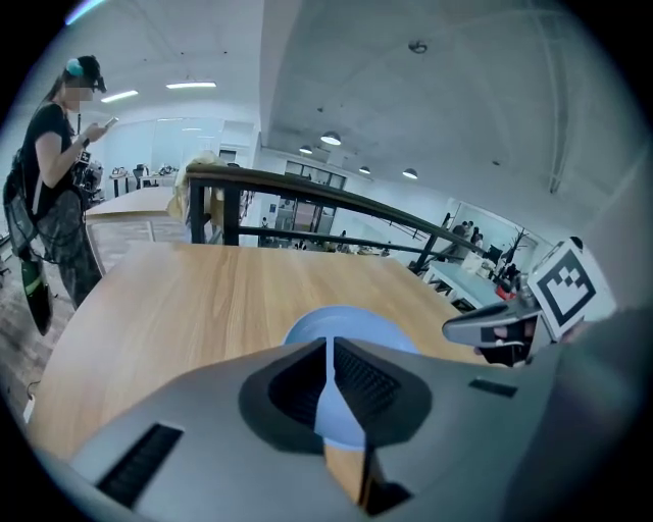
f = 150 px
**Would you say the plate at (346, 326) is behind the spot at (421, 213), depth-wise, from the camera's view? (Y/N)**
N.

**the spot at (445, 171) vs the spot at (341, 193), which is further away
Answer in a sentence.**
It would be the spot at (445, 171).

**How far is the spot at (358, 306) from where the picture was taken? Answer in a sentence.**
That's 15.9 in.

